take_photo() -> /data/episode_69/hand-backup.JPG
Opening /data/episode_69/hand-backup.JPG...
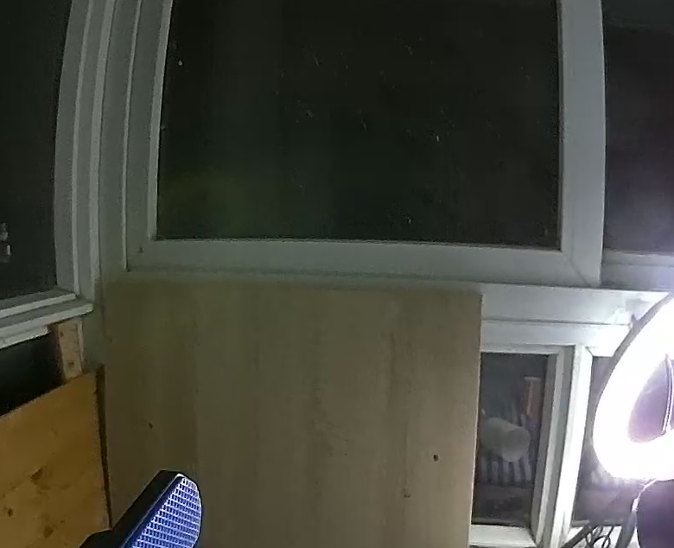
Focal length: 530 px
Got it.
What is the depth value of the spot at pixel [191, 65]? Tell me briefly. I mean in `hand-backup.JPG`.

Looks like 30.1 inches.

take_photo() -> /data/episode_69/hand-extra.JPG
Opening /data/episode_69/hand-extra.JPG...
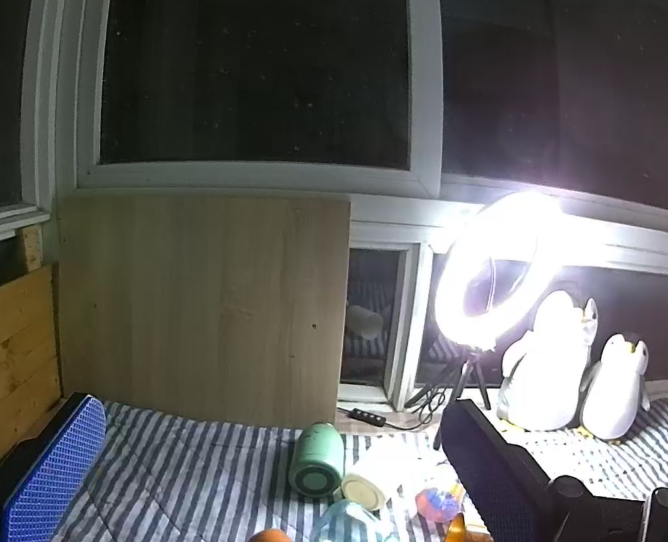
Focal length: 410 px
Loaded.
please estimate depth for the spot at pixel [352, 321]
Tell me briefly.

About 31.9 inches.

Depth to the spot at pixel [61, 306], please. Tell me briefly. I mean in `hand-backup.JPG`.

About 28.8 inches.

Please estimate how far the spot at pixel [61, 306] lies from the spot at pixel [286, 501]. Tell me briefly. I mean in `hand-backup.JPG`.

Roughly 17.3 inches in a straight line.

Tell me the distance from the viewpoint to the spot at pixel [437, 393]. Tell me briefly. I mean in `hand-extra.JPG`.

Depth: 32.8 inches.

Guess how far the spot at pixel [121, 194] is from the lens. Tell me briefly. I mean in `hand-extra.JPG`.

The camera is 26.2 inches from the spot at pixel [121, 194].

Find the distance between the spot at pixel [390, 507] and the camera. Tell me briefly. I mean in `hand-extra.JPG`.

20.5 inches.

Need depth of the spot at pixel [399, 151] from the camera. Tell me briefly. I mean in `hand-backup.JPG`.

27.3 inches, roughly.

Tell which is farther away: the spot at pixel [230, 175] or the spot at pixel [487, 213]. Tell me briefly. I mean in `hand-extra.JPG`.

The more distant is the spot at pixel [230, 175].

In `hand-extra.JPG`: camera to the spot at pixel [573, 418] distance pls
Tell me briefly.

The depth is 27.8 inches.

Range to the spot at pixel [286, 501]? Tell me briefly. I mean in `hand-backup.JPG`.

Its depth is about 26.5 inches.

